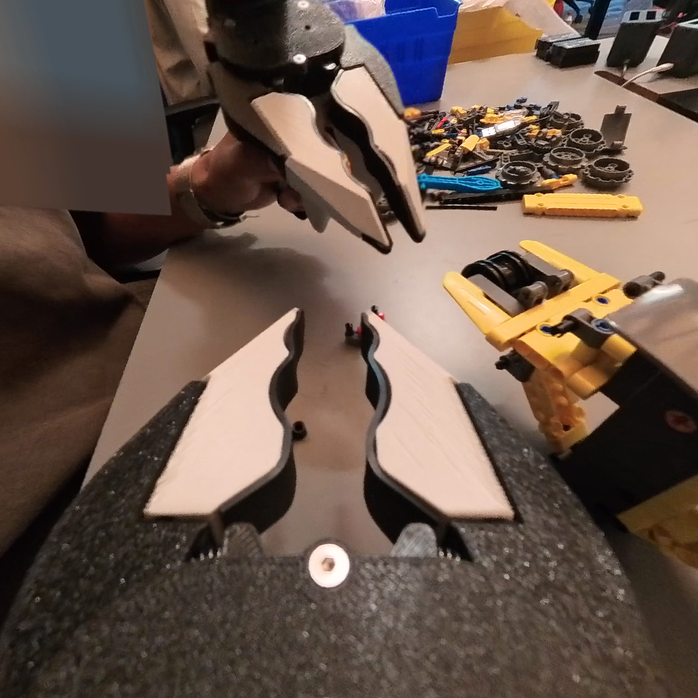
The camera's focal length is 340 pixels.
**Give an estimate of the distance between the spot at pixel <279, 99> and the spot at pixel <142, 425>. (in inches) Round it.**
8

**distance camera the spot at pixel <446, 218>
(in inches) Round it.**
13

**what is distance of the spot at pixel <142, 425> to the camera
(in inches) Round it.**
8

